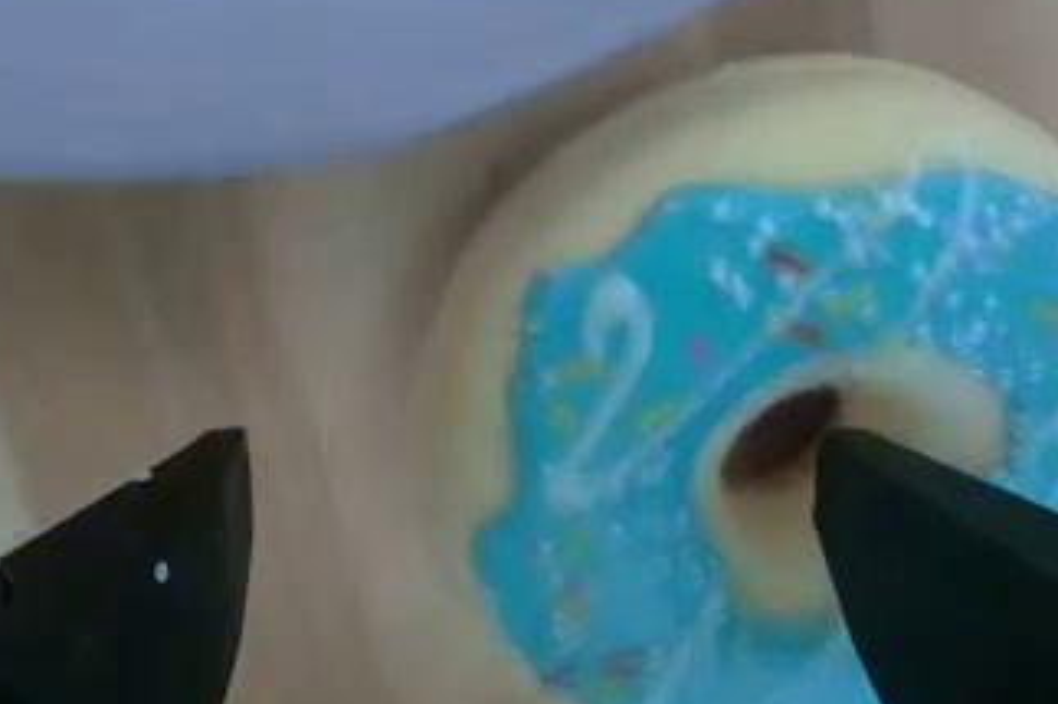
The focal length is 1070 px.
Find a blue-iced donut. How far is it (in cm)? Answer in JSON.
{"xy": [813, 230], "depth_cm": 9.7}
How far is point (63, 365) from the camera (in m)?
0.12
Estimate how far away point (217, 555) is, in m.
0.09
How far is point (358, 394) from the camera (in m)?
0.13
